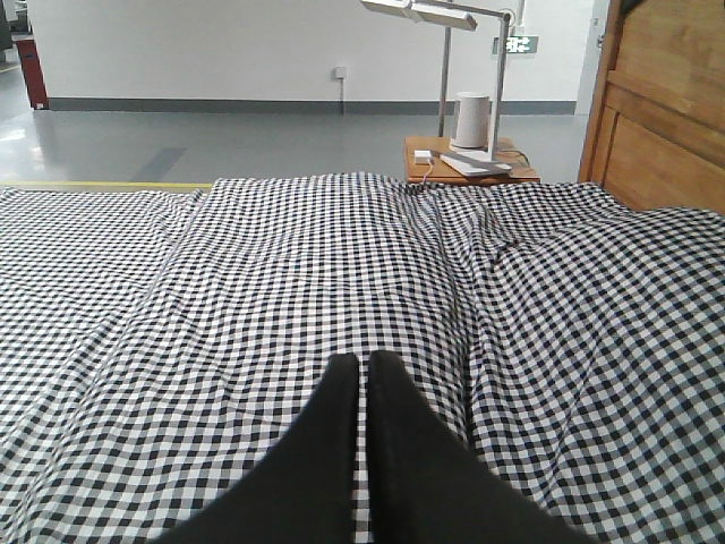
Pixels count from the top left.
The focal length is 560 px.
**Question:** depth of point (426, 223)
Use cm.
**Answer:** 123.0 centimeters

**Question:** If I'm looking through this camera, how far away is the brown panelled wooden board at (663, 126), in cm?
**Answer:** 119.9 centimeters

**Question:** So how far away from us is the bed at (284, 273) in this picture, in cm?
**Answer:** 96.5 centimeters

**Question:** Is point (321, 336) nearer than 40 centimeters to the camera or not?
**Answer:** no

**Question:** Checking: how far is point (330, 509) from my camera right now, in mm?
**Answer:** 64 millimeters

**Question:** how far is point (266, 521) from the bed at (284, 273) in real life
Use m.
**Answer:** 0.913 meters

